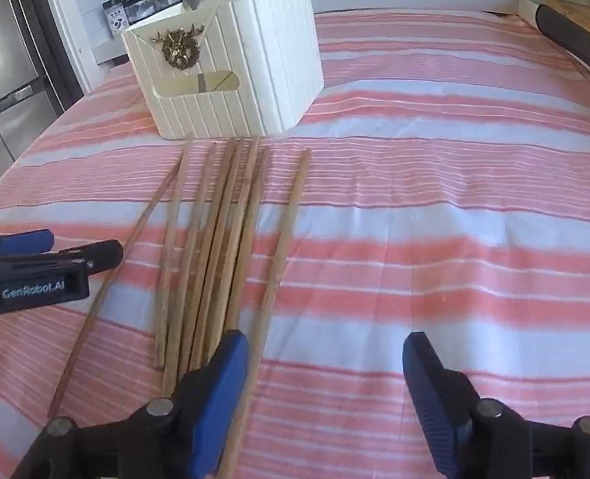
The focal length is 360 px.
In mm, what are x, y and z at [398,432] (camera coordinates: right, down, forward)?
(41, 80, 129)

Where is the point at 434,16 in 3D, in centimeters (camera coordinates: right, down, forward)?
(24.4, -41.0, 52.8)

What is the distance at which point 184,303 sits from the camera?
197 millimetres

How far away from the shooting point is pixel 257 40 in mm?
240

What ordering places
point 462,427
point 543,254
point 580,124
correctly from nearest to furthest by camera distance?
1. point 462,427
2. point 543,254
3. point 580,124

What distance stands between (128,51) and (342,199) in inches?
9.65

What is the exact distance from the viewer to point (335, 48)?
1.464 feet

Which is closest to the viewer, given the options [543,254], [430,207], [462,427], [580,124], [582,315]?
[462,427]

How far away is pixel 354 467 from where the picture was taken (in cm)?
12.2

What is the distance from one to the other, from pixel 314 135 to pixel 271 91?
52 millimetres

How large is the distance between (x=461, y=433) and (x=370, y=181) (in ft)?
0.632

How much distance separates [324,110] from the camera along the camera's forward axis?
12.51 inches

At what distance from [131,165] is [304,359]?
0.868 ft

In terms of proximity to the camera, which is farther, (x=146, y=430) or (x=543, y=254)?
(x=543, y=254)

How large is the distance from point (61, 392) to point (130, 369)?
54 mm

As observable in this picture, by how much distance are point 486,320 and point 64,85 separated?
1.063 metres

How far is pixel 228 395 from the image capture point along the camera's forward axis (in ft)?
0.306

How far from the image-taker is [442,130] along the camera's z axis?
264 mm

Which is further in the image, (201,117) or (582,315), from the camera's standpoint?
(201,117)

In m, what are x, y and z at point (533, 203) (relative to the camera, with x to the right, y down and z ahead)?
(0.153, -0.024, 0.195)

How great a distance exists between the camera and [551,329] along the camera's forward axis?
14.0 centimetres

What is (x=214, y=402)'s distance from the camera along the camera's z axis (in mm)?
82

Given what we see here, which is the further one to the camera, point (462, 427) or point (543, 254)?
point (543, 254)
